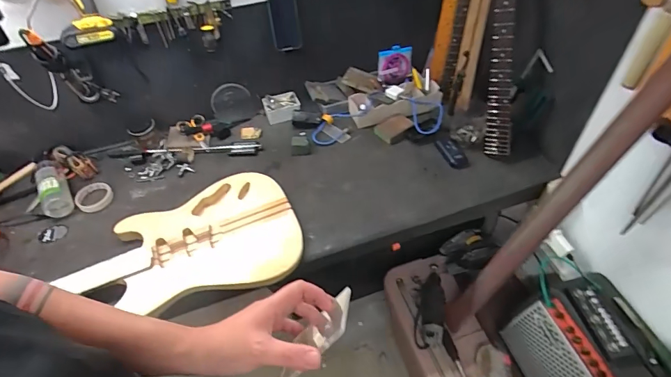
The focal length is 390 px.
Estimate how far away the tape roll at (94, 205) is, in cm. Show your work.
Edge pixels: (74, 198), (113, 198)
Actual size: about 10.3 cm
Apparent size = 113 - 74 = 39 px
Depth = focal length * actual size / apparent size = 390 * 10.3 / 39 = 103.0 cm
